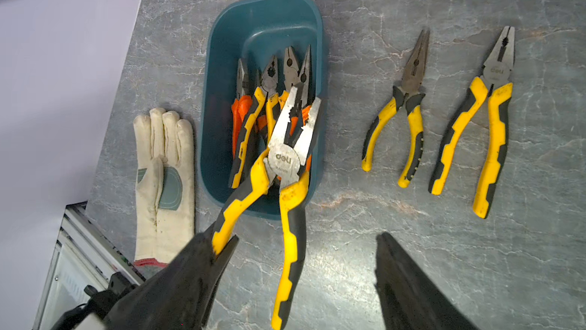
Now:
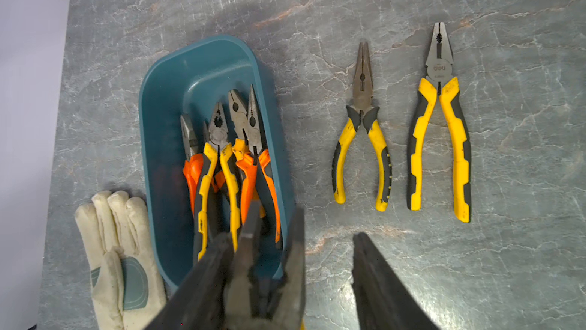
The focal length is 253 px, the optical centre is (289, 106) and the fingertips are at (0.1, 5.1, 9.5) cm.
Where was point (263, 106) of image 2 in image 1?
[318, 67]
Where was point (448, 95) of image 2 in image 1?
[498, 98]
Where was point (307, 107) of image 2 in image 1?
[355, 78]
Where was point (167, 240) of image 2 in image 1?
[209, 158]
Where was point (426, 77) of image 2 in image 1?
[481, 76]
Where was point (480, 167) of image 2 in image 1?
[510, 174]
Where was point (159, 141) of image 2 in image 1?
[217, 76]
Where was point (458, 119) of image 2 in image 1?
[502, 123]
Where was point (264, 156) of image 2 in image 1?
[306, 111]
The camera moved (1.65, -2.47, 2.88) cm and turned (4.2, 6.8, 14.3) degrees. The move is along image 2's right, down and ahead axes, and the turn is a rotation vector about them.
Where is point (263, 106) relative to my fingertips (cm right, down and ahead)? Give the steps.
In image 1: (318, 67)
Lens distortion: small, but non-square pixels can throw off triangulation
Depth by eye: about 24.5 cm
Right of the camera = (x - centre x) * depth / focal length = (263 - 289) * 24.5 / 253 = -2.5 cm
Down from the camera = (y - centre y) * depth / focal length = (106 - 106) * 24.5 / 253 = 0.0 cm
From the fingertips = (right, down, depth) - fingertips = (-2.5, 0.0, 24.5) - (0.1, 5.1, 9.5) = (-2.6, -5.1, 15.0) cm
Is that point where the fingertips would close? no
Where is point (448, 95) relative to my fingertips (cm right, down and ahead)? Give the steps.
In image 1: (498, 98)
Lens distortion: small
Corrected for the turn = (498, 98) rotated by (-4.2, -6.8, -14.3) degrees = (446, 73)
Parallax in y = 73 - 95 = -22 px
Pixels from centre = 73 - 106 = -33 px
Depth = (focal length * move down - pixels from centre * move ahead) / parallax = (253 * (-2.47) - (-33) * 2.88) / (-22) = (-624.91 - (-95.04)) / (-22) = -529.87 / (-22) = 24.1 cm
Right of the camera: about 15.2 cm
Down from the camera: about -0.9 cm
From the fingertips = (right, down, depth) - fingertips = (15.2, -0.9, 24.1) - (0.1, 5.1, 9.5) = (15.1, -6.0, 14.6) cm
Is that point where the fingertips would close? no
